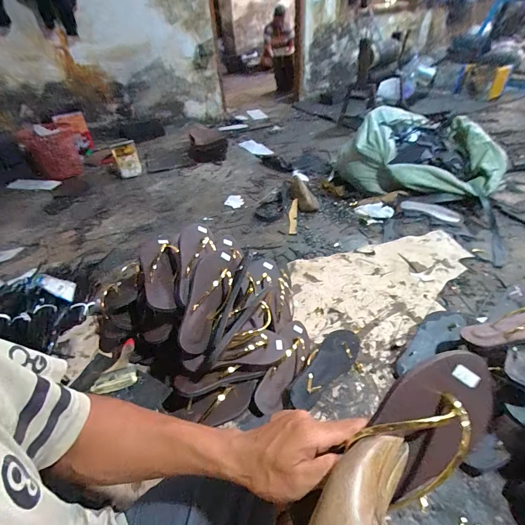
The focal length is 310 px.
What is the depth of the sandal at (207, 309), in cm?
67.6
